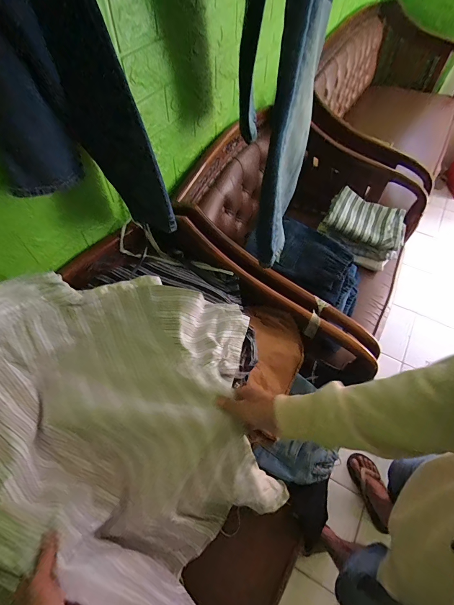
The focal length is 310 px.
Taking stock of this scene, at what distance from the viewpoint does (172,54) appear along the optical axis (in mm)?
604

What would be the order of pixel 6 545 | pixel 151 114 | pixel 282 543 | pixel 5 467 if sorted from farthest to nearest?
pixel 282 543 → pixel 151 114 → pixel 5 467 → pixel 6 545

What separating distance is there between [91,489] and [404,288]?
1673 mm

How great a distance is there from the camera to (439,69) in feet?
5.263

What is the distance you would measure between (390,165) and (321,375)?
2.510 feet

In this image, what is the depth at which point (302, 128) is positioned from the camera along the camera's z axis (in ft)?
1.388

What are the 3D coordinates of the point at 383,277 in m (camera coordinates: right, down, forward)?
(0.521, -0.083, 1.023)

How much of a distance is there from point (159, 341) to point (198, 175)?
51.5 centimetres

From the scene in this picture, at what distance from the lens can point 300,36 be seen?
0.316 meters

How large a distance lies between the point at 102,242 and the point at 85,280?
0.104 meters

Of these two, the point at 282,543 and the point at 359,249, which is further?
the point at 359,249

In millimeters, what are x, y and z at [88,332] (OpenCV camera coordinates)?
(-251, 54, 558)

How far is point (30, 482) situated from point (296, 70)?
0.604 metres

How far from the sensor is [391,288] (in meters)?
1.021

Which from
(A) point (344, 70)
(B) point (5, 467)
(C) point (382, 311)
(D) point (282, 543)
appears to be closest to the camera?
(B) point (5, 467)

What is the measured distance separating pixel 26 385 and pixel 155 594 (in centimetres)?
37.4

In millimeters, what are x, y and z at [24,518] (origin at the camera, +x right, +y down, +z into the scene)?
(-255, 273, 389)

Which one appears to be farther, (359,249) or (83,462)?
(359,249)

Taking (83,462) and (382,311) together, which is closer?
(83,462)

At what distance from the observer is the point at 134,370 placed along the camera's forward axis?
1.698ft

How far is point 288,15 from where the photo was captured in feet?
1.009

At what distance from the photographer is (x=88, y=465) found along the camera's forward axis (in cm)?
49.1

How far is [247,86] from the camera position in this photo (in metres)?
0.645
